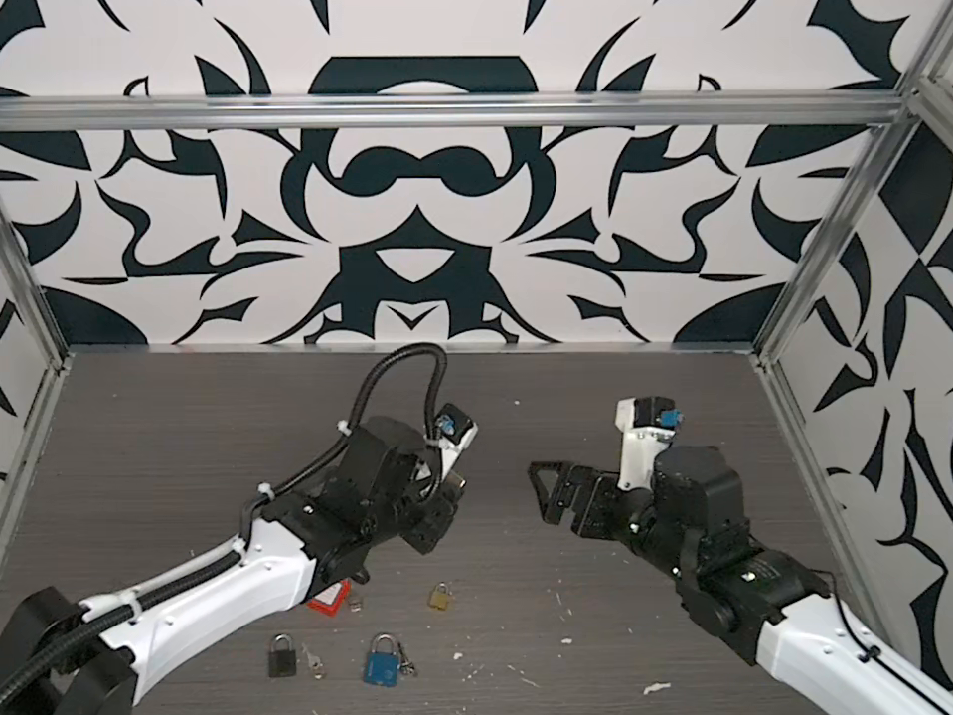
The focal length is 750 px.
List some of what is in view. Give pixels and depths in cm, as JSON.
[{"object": "blue padlock", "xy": [381, 669], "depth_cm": 89.1}, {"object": "small black padlock", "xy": [281, 659], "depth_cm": 90.1}]
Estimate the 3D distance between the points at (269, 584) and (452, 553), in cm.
26.7
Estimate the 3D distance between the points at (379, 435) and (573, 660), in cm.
45.1
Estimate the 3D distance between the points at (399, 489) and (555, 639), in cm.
38.4
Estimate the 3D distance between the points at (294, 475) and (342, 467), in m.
0.046
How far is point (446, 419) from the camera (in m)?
0.724
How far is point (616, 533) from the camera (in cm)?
71.6
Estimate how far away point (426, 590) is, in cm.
96.3
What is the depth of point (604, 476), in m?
0.713
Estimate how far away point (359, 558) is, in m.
0.650
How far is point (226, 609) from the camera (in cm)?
52.2
